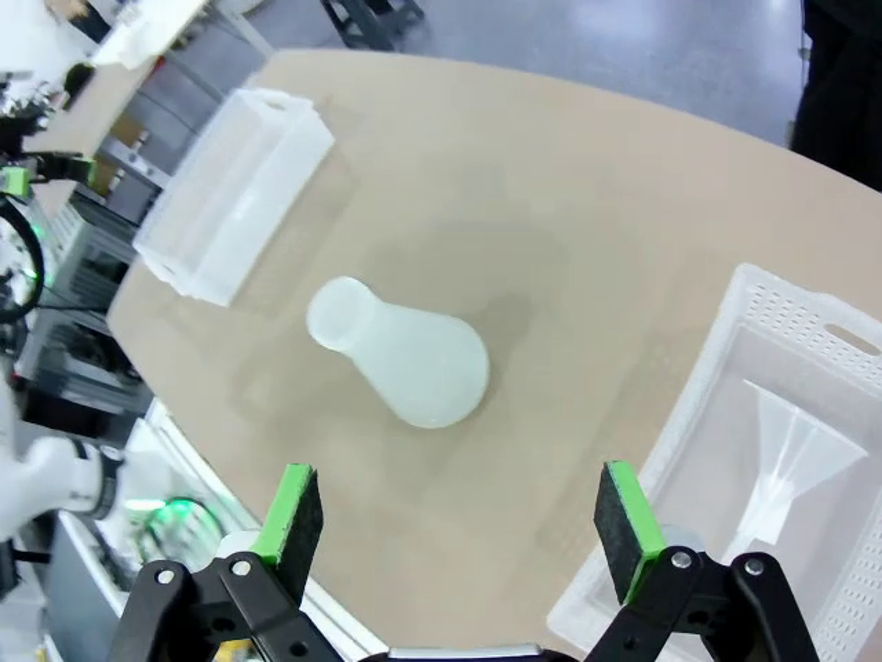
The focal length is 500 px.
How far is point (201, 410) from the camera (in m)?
0.578
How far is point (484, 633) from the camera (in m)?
0.370
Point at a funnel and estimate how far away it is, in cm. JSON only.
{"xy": [804, 451], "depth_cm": 31.3}
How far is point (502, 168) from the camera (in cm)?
50.3
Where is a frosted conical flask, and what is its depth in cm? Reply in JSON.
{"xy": [423, 362], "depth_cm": 36.5}
